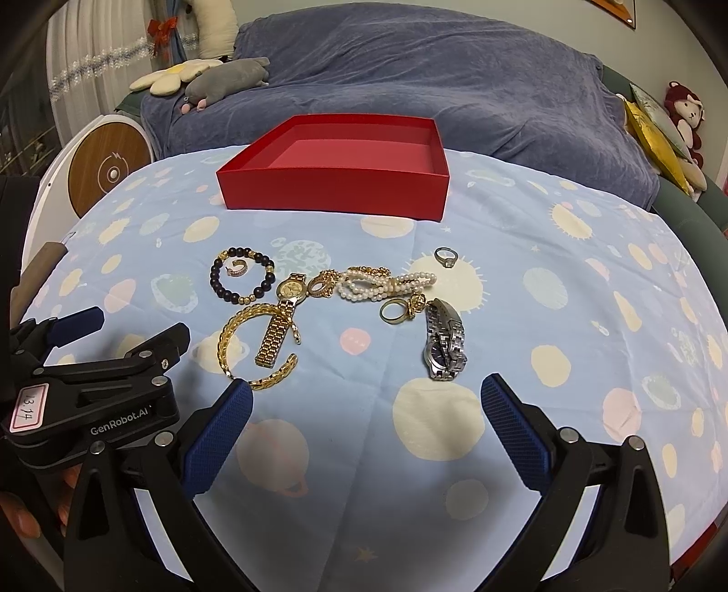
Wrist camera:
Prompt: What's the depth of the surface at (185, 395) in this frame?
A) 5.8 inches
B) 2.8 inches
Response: A

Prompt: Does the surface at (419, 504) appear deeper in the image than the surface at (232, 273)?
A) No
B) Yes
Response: A

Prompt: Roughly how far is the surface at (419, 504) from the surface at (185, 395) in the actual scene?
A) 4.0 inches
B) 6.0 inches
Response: B

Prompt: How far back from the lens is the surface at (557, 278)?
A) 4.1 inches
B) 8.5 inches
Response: B

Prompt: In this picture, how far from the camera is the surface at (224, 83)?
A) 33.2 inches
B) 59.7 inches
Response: A

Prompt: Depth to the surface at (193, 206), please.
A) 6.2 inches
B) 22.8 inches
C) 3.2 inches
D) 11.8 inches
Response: D

